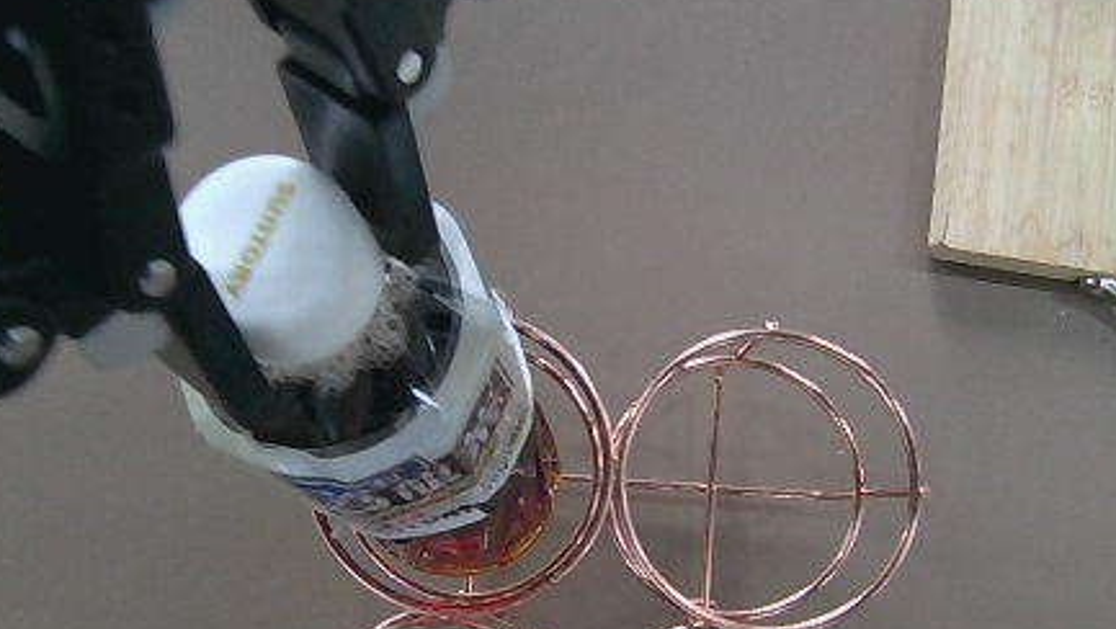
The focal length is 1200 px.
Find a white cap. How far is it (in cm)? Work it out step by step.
Pixel: (282, 241)
Edges: (231, 162), (346, 346)
Size in the image = √((346 - 231)² + (346 - 162)²) = 217 px
Physical size ≈ 3.7 cm
Distance from the camera = focal length · physical size / size in the image = 1200 · 3.7 / 217 = 20.5 cm
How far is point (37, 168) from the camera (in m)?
0.146
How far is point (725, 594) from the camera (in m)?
0.454
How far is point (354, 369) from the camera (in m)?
0.221
